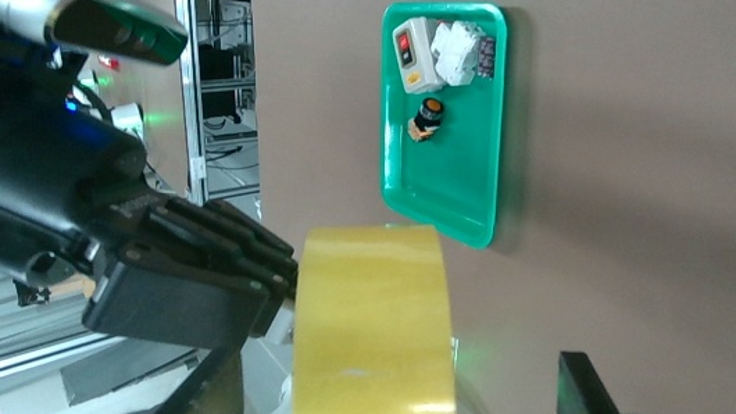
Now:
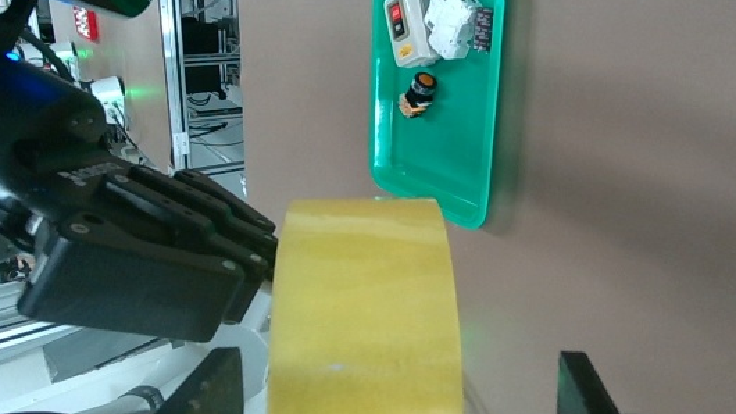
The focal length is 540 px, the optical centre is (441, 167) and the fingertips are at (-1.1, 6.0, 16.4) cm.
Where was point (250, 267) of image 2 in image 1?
[273, 287]
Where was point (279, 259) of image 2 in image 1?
[300, 280]
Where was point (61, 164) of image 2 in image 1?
[112, 198]
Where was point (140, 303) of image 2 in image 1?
[182, 318]
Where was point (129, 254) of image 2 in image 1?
[173, 276]
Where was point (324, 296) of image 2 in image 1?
[340, 307]
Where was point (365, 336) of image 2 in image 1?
[375, 341]
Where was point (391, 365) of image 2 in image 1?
[395, 370]
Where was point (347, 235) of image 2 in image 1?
[359, 255]
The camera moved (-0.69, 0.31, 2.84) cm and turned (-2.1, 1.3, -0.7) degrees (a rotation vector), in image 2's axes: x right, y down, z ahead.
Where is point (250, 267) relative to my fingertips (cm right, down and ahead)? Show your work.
Match in image 1: (273, 287)
Lens distortion: small
With the camera's turn undone = (273, 287) rotated by (2.1, -1.3, 0.7) degrees = (259, 265)
Shift in x = 259 - 250 = 9 px, too small to triangulate
Estimated depth ~ 20.8 cm
Right of the camera = (x - centre x) * depth / focal length = (250 - 441) * 20.8 / 540 = -7.4 cm
Down from the camera = (y - centre y) * depth / focal length = (267 - 167) * 20.8 / 540 = 3.9 cm
From the fingertips = (right, down, depth) - fingertips = (-7.4, 3.9, 20.8) - (-1.1, 6.0, 16.4) = (-6.3, -2.1, 4.4) cm
Would closing now pinch that exact spot? no
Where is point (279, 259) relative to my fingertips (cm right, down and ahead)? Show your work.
Match in image 1: (300, 280)
Lens distortion: small
With the camera's turn undone = (300, 280) rotated by (2.1, -1.3, 0.7) degrees = (287, 258)
Shift in x = 287 - 279 = 8 px, too small to triangulate
Estimated depth ~ 16.8 cm
Right of the camera = (x - centre x) * depth / focal length = (279 - 441) * 16.8 / 540 = -5.0 cm
Down from the camera = (y - centre y) * depth / focal length = (259 - 167) * 16.8 / 540 = 2.9 cm
From the fingertips = (right, down, depth) - fingertips = (-5.0, 2.9, 16.8) - (-1.1, 6.0, 16.4) = (-3.9, -3.1, 0.4) cm
Would closing now pinch that exact spot? no
